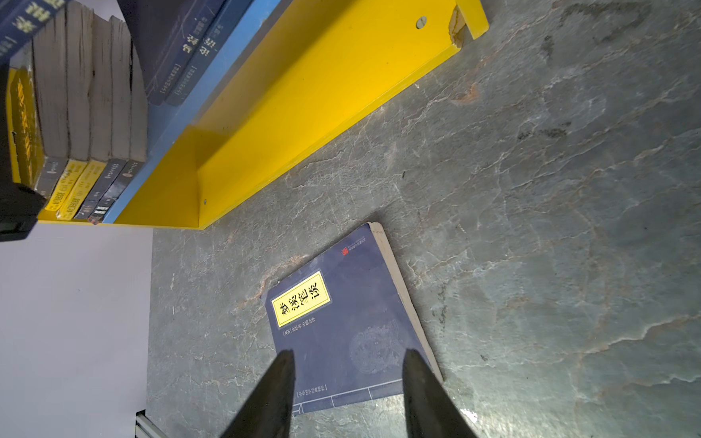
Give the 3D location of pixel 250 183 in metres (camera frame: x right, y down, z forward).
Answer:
(-0.146, -0.050, 0.387)

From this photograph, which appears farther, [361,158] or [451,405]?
[361,158]

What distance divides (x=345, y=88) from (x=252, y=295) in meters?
0.286

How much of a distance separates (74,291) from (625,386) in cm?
89.2

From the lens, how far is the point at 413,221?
234mm

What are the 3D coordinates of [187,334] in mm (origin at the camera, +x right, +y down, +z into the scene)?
(-312, 205, 513)

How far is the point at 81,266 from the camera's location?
609 millimetres

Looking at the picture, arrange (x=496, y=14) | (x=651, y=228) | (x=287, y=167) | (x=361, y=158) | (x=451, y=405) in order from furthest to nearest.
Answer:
1. (x=287, y=167)
2. (x=361, y=158)
3. (x=496, y=14)
4. (x=651, y=228)
5. (x=451, y=405)

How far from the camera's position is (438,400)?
71 mm

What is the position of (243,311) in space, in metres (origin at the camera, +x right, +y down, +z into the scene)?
(-0.157, 0.127, 0.394)

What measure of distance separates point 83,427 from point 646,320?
950mm

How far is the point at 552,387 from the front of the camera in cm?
16.8

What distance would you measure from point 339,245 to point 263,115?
0.747ft

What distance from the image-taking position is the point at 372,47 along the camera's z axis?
25.9 cm

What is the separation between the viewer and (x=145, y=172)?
28.4 centimetres

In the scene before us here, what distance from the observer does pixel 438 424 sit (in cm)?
6.4

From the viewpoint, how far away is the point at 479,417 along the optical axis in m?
0.192

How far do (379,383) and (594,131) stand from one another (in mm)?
234

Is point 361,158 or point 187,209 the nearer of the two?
point 361,158

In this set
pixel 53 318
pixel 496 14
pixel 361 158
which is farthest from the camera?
pixel 53 318

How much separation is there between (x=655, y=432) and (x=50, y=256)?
0.917 m

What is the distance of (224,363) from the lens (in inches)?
16.49

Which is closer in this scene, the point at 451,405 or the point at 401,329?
the point at 451,405
